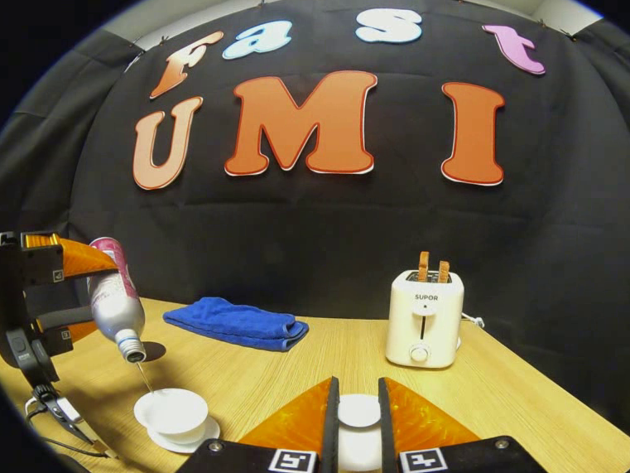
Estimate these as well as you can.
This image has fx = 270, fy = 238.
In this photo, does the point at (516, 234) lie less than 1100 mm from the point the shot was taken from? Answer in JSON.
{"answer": true}
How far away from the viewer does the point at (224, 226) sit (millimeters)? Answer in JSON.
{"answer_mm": 671}
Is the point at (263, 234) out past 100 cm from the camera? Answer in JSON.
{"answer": false}
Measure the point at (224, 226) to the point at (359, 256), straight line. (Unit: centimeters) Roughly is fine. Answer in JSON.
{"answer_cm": 36}
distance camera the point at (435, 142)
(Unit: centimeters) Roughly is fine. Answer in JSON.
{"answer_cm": 51}
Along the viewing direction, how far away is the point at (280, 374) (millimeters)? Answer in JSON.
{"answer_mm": 372}
